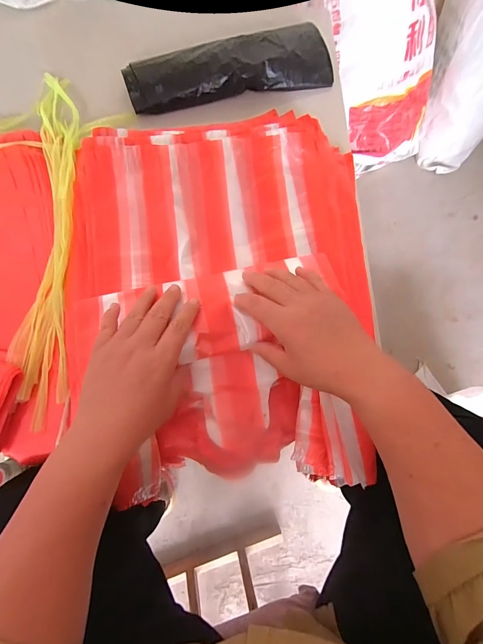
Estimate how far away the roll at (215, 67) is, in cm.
50.9
